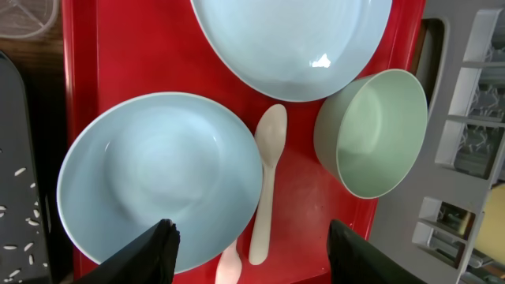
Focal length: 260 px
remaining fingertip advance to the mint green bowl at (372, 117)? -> 0.19 m or so.
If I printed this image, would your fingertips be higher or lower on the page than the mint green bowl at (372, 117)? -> In the image, the fingertips appear lower than the mint green bowl at (372, 117).
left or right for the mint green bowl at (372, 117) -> Looks like right.
